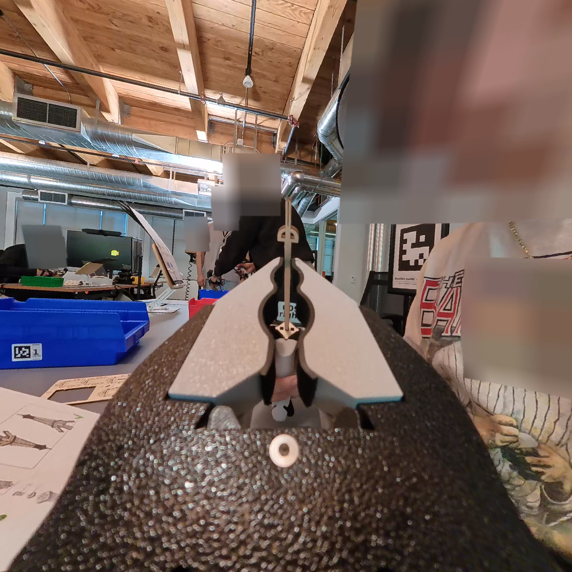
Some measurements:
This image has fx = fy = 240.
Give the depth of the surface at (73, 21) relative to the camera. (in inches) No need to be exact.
96 in.
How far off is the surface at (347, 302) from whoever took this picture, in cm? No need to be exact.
10 cm.
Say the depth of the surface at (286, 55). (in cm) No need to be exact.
269 cm.
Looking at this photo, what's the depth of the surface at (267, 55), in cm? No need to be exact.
270 cm.
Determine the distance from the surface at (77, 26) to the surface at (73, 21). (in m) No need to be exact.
0.05 m.
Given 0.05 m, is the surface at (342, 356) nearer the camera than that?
No.
